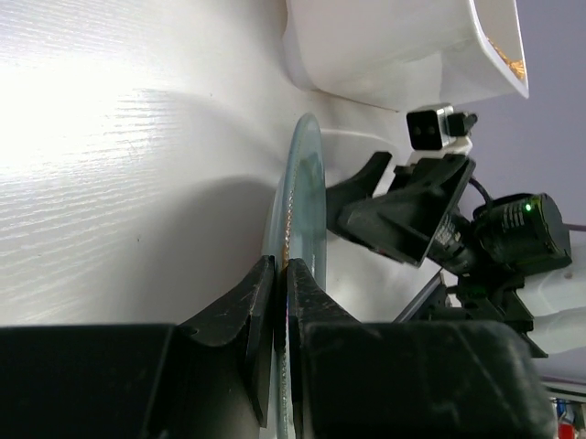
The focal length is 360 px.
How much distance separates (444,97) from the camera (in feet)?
1.286

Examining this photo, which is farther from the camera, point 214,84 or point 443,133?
point 443,133

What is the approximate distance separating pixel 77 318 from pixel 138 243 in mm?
51

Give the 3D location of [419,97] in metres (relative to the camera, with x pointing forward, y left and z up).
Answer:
(0.394, -0.138, 0.141)

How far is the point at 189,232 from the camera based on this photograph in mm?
239

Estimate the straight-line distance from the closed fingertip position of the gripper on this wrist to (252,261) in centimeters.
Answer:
13.5

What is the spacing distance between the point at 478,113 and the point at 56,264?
0.732 meters

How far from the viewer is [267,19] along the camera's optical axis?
0.329 m

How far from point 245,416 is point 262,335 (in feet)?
0.066

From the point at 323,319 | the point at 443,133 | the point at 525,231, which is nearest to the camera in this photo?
the point at 323,319

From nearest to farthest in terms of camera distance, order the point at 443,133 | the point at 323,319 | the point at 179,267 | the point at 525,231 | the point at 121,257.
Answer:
the point at 323,319 → the point at 121,257 → the point at 179,267 → the point at 525,231 → the point at 443,133

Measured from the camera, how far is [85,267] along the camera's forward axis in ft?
0.615

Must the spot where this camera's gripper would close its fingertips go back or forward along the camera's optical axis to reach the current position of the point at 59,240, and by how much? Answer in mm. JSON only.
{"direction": "forward", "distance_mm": 30}

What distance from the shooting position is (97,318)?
189mm

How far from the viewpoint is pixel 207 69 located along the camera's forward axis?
0.875ft

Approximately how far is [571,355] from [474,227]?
508mm

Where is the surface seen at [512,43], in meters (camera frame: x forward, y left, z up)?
(0.482, -0.295, 0.247)

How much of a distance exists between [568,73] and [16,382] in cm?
79.0

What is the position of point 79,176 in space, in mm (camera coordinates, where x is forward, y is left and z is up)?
(190, 116, 26)

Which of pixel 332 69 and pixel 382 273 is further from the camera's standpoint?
pixel 382 273

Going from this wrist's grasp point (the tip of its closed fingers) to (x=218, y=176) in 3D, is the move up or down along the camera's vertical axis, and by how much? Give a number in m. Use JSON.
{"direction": "up", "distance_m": 0.051}

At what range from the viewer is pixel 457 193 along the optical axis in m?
0.290

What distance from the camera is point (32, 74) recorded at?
17.8 cm

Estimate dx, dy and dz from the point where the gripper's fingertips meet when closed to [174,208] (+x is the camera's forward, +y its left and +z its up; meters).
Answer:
(0.083, 0.073, 0.026)

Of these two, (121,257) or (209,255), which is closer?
(121,257)

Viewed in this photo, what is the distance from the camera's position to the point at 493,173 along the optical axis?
2.284 ft

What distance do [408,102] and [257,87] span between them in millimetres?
209
